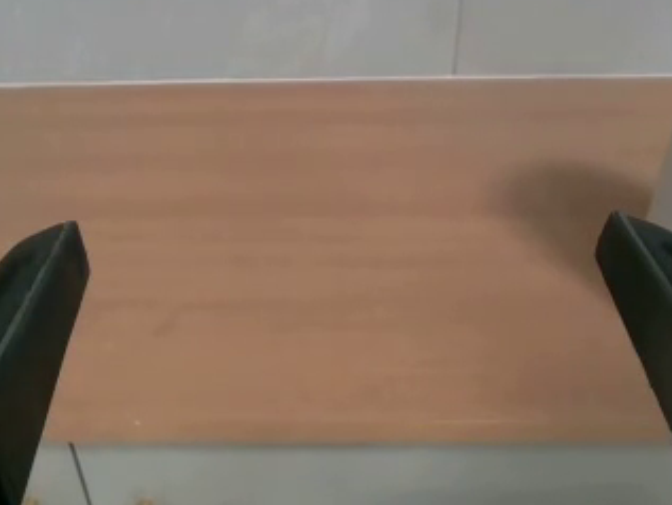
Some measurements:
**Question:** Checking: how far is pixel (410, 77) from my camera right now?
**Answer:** 85.8 cm, roughly.

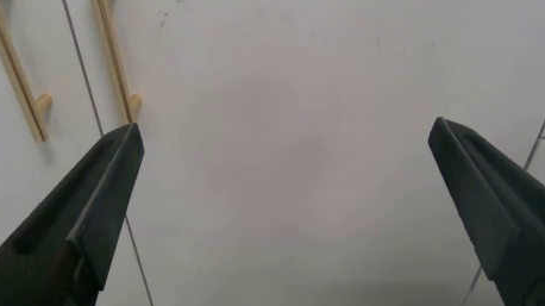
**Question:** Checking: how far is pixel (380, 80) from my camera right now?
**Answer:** 28.9 cm, roughly.

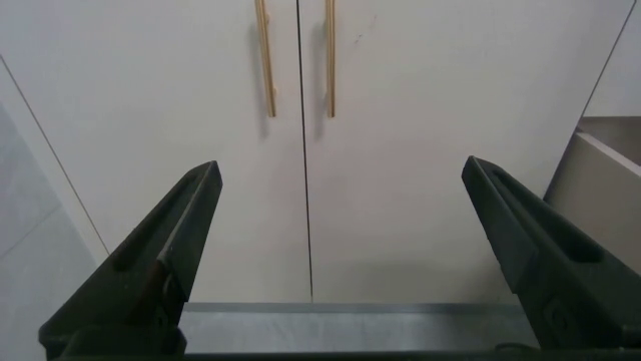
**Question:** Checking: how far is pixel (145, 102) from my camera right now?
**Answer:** 42.5 cm, roughly.

